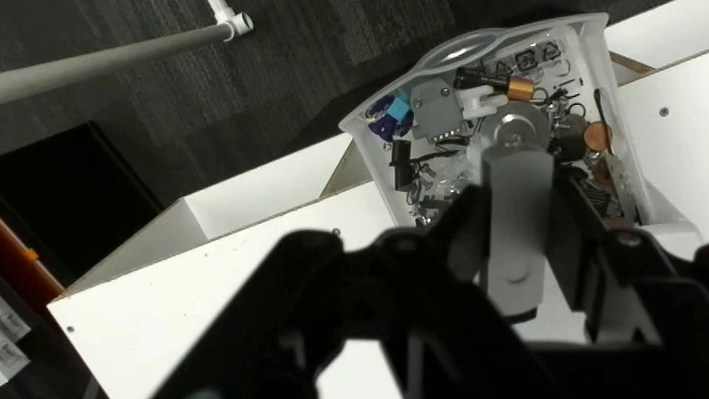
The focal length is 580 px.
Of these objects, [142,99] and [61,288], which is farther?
[142,99]

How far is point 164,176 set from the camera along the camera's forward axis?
4.706 feet

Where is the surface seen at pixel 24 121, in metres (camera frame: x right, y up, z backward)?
(-0.774, 0.186, -1.440)

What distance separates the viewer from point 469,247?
0.123m

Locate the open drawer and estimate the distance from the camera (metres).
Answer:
(595, 31), 0.314 metres

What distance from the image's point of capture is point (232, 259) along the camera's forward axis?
557 mm

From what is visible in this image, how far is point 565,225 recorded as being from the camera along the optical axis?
14.6 centimetres

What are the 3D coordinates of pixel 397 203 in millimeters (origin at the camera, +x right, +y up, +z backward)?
(28, -2, -374)

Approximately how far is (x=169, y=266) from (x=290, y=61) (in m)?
0.802

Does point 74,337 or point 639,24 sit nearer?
point 74,337

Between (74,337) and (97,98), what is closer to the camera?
(74,337)

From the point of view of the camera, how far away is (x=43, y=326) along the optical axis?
104.6cm

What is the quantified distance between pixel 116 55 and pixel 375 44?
1.802 ft

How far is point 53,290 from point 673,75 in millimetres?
1095

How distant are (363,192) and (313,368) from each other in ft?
1.377

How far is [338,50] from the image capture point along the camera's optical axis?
1257mm

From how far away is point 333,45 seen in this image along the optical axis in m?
1.254

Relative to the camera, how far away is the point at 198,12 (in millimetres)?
1278
